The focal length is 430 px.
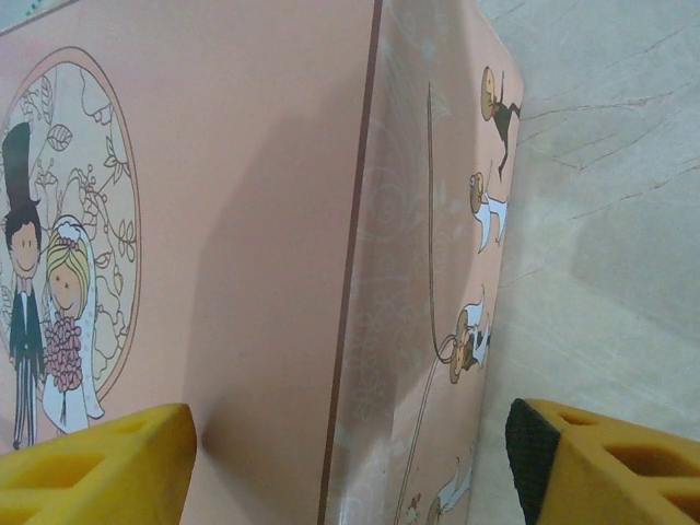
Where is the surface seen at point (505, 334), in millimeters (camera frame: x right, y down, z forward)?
(52, 23, 139)

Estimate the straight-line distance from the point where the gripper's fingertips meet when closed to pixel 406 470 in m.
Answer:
0.017

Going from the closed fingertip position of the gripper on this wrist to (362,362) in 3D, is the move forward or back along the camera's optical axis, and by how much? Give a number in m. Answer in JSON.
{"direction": "back", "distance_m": 0.018}

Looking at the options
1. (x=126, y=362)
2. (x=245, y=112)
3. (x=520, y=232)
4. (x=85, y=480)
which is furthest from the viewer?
(x=520, y=232)

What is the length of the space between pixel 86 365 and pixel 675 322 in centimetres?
16.4

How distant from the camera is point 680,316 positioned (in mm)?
113

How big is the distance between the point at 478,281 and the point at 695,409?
0.211ft

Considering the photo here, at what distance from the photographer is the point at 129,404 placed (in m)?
0.111

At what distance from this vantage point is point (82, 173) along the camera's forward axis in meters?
0.124

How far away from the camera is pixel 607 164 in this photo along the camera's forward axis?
0.122 m

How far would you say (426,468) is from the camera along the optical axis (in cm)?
10.6

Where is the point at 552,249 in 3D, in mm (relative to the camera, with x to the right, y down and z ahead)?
(64, -4, 131)

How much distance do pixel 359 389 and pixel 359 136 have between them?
4.4cm

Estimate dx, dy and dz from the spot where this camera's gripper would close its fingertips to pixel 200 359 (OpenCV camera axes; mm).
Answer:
(-33, -14, 0)

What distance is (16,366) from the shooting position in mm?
156

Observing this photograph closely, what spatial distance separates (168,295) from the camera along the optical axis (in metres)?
0.100

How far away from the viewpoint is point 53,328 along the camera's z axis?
0.449ft

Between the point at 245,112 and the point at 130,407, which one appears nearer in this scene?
the point at 245,112

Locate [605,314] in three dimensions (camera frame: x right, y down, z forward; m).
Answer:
(0.075, 0.015, 0.123)

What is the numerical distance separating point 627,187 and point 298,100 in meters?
0.097

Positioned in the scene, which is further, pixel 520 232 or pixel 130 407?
pixel 520 232

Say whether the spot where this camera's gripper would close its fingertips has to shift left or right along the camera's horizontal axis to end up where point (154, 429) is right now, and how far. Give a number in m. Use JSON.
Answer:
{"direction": "left", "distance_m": 0.036}

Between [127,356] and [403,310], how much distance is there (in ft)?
0.243

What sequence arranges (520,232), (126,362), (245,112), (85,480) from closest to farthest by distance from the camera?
(85,480)
(245,112)
(126,362)
(520,232)

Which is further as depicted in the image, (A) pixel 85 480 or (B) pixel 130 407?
(B) pixel 130 407

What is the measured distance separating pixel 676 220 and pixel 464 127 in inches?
2.60

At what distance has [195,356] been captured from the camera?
0.094 metres
